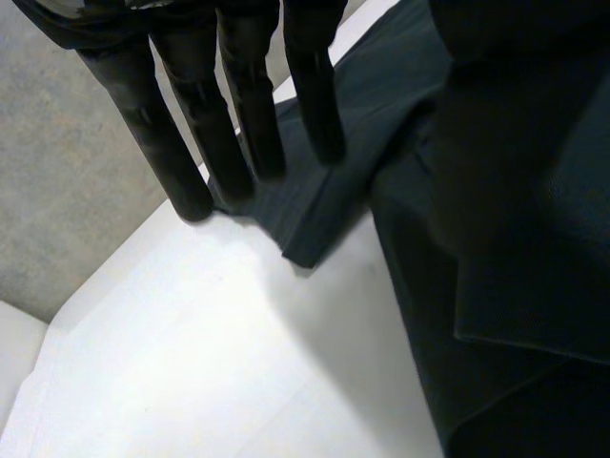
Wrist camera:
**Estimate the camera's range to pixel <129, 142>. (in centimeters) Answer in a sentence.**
From the lens, pixel <129, 142> is about 61.4 centimeters away.

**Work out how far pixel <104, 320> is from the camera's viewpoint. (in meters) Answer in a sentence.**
The camera is separated from pixel <104, 320> by 0.455 meters.

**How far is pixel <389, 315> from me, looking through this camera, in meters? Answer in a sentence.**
Pixel <389, 315> sits 0.188 meters from the camera.

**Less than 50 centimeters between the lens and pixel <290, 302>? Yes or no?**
Yes.

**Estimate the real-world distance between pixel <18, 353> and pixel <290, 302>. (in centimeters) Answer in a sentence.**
Measured point to point, pixel <18, 353> and pixel <290, 302> are 51.2 centimeters apart.

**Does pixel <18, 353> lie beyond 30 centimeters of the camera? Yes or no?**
Yes.

